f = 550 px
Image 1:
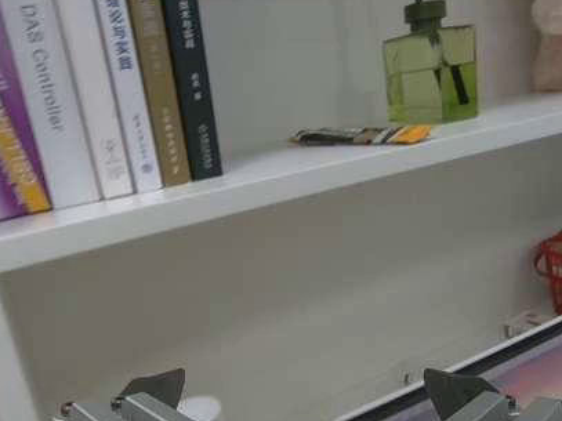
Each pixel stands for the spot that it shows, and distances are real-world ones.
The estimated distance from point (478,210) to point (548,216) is 17 centimeters.
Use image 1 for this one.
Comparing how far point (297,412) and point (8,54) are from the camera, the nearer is point (8,54).
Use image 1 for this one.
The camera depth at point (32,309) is 52 centimeters.
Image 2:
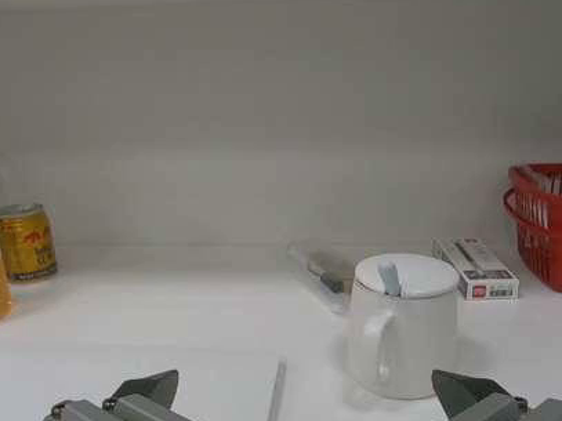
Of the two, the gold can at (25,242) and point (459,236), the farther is point (459,236).
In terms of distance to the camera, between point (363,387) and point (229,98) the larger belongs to point (229,98).
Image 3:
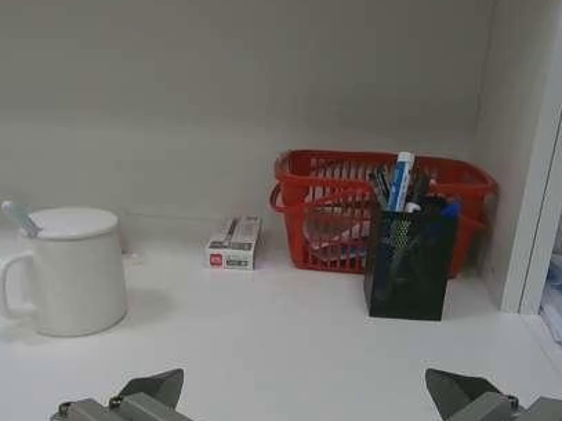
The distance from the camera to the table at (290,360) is 45 centimeters.
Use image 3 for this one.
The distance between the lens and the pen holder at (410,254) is 52 centimeters.
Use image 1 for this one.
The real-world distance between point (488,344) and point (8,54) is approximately 71 centimeters.
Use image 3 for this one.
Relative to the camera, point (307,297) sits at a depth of 57 centimeters.
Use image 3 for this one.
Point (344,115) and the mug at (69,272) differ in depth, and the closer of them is the mug at (69,272).
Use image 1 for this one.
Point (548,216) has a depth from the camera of 88 centimeters.
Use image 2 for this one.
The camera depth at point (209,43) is 72 centimeters.
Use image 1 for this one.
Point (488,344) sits 79 centimeters from the camera.
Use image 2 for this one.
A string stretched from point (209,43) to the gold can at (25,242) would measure 34 centimeters.
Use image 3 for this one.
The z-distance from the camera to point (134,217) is 81 centimeters.
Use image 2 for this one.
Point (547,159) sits 73 centimeters from the camera.
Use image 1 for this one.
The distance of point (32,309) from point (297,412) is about 35 centimeters.
